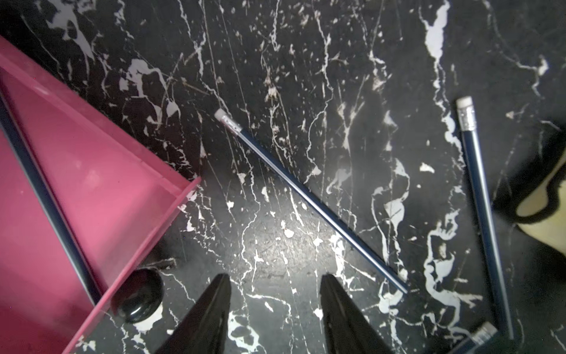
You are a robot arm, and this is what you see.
What is the distance between the camera and pixel [283, 341]? It's roughly 170 millimetres from the lens.
220 millimetres — is pixel [286, 302] closer than that to the camera? Return a boolean. True
At what distance from the camera does pixel [289, 68] appear? Approximately 126 millimetres.
